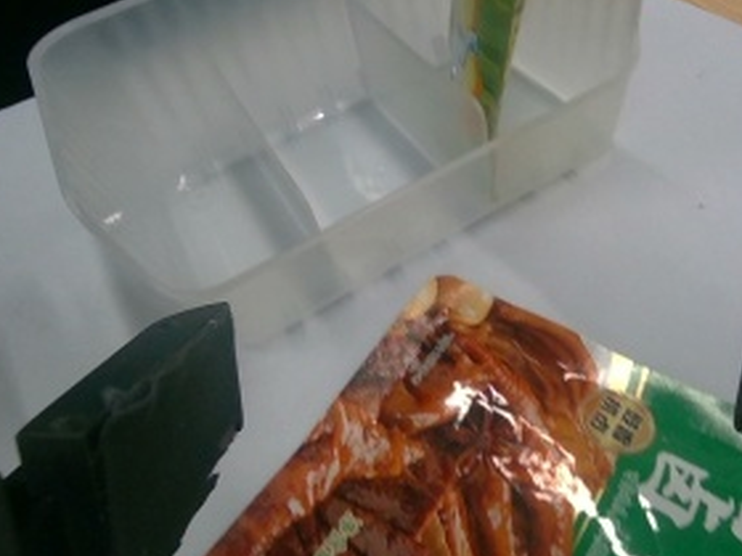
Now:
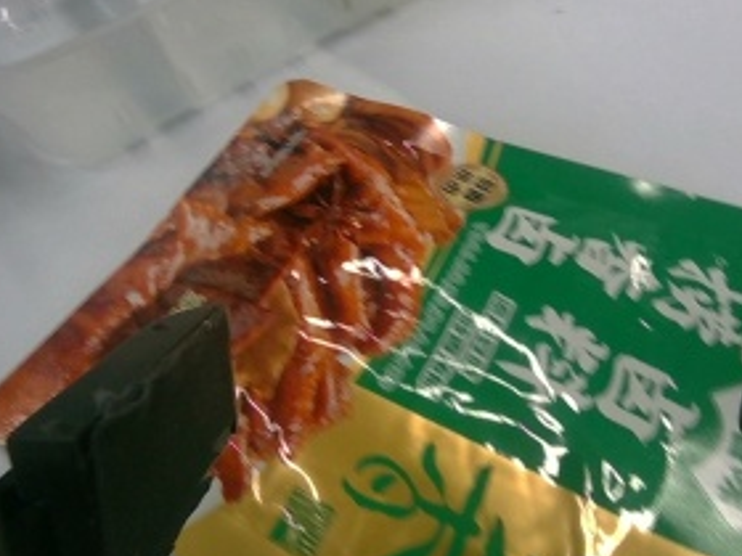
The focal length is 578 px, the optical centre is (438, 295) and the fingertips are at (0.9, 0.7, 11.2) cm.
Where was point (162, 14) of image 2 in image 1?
[338, 236]
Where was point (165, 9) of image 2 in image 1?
[342, 233]
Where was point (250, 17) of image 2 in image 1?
[409, 221]
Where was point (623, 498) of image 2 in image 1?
out of view
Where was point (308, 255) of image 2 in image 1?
[460, 487]
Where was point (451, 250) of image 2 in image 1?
[602, 501]
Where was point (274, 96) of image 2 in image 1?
[423, 292]
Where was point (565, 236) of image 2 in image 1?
[720, 497]
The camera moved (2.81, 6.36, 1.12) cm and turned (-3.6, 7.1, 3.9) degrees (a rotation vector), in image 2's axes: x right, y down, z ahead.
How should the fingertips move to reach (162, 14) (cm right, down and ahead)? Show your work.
Match in image 1: (338, 236)
Lens distortion: small
Corrected for the turn = (338, 236) rotated by (3.6, -7.1, -3.9) degrees = (256, 206)
Disparity in y = 206 - 14 = 192 px
Pixels from centre = 206 - 295 = -89 px
Depth = (focal length * move down - pixels from centre * move ahead) / disparity = (578 * 6.36 - (-89) * 1.12) / 192 = (3676.08 - (-99.68)) / 192 = 3775.76 / 192 = 19.7 cm
Right of the camera ~ -9.5 cm
Down from the camera ~ -9.7 cm
From the fingertips = (right, down, depth) - fingertips = (-9.5, -9.7, 19.7) - (0.9, 0.7, 11.2) = (-10.4, -10.4, 8.5) cm
If I closed now, would that point be between the fingertips? no
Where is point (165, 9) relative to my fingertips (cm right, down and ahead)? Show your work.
Match in image 1: (342, 233)
Lens distortion: small
Corrected for the turn = (342, 233) rotated by (3.6, -7.1, -3.9) degrees = (260, 203)
Disparity in y = 203 - 9 = 194 px
Pixels from centre = 203 - 295 = -92 px
Depth = (focal length * move down - pixels from centre * move ahead) / disparity = (578 * 6.36 - (-92) * 1.12) / 194 = (3676.08 - (-103.04)) / 194 = 3779.12 / 194 = 19.5 cm
Right of the camera ~ -9.3 cm
Down from the camera ~ -9.8 cm
From the fingertips = (right, down, depth) - fingertips = (-9.3, -9.8, 19.5) - (0.9, 0.7, 11.2) = (-10.2, -10.5, 8.3) cm
If I closed now, would that point be between the fingertips? no
